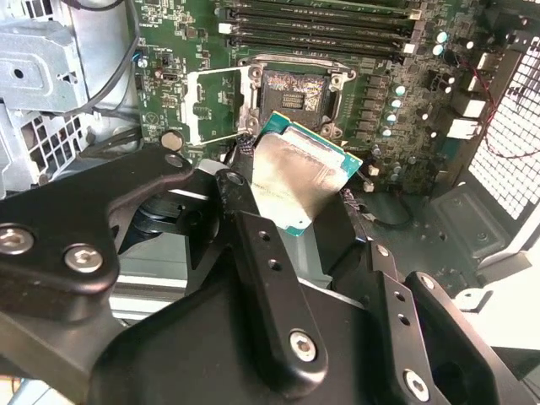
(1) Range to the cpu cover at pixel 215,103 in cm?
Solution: 30.9
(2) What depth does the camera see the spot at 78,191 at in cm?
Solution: 7.5
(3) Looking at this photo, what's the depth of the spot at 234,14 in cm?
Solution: 25.5
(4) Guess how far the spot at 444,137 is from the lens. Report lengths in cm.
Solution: 31.9
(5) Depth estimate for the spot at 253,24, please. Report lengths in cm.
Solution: 26.8
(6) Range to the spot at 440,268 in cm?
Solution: 27.4
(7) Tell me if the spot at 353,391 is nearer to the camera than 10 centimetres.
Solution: yep
